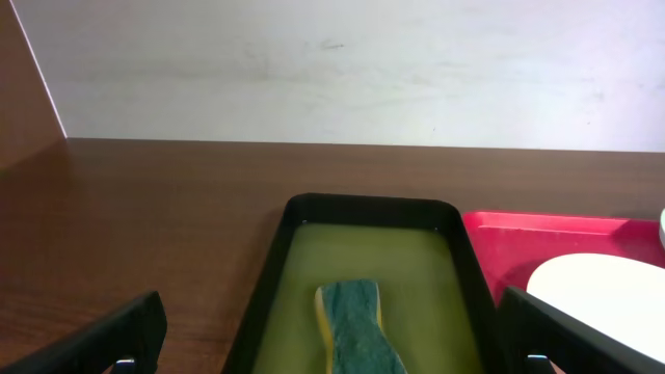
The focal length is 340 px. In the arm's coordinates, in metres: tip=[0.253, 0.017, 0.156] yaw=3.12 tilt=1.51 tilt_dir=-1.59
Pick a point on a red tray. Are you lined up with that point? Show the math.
Red tray: at (517, 239)
Going straight down, the gripper lands: below the image
Offset right in the image ≈ 0.212 m
Offset up in the image ≈ 0.236 m
Image right, in the arm's axes = (cos(yaw), sin(yaw)) = (cos(3.12), sin(3.12)) = (-1.000, 0.022)
Image up, in the arm's axes = (-sin(yaw), cos(yaw)) = (-0.022, -1.000)
Move = offset right × image right + offset up × image up = 0.212 × (-1.000, 0.022) + 0.236 × (-0.022, -1.000) = (-0.217, -0.231) m
Target = tip + move = (0.253, 0.017) + (-0.217, -0.231) = (0.036, -0.214) m
Length of the move = √((-0.217)² + (-0.231)²) = 0.317 m
Lined up (within 0.02 m)? 0.317 ≥ 0.02, so no
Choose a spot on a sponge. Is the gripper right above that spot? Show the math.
Sponge: at (361, 353)
Going straight down, the gripper lands: below the image
Offset right in the image ≈ 0.021 m
Offset up in the image ≈ 0.076 m
Image right, in the arm's axes = (cos(yaw), sin(yaw)) = (cos(3.12), sin(3.12)) = (-1.000, 0.022)
Image up, in the arm's axes = (-sin(yaw), cos(yaw)) = (-0.022, -1.000)
Move = offset right × image right + offset up × image up = 0.021 × (-1.000, 0.022) + 0.076 × (-0.022, -1.000) = (-0.023, -0.076) m
Target = tip + move = (0.253, 0.017) + (-0.023, -0.076) = (0.230, -0.059) m
Length of the move = √((-0.023)² + (-0.076)²) = 0.079 m
Lined up (within 0.02 m)? 0.079 ≥ 0.02, so no
